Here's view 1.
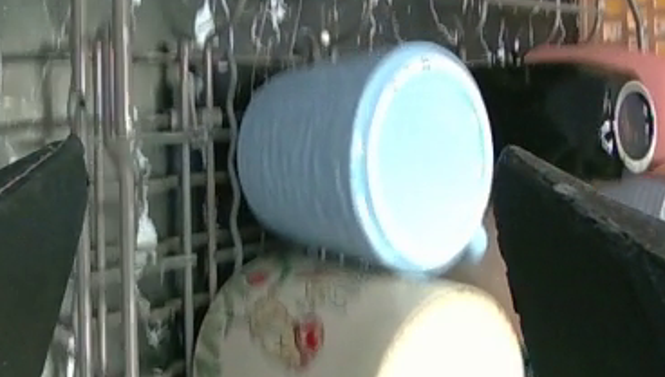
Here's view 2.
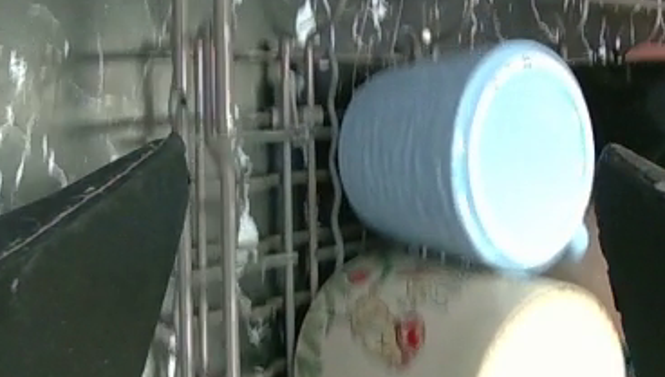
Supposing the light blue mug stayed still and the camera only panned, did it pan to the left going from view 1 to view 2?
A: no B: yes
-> B
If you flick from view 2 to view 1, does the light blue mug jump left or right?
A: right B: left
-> B
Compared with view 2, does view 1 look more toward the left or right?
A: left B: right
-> B
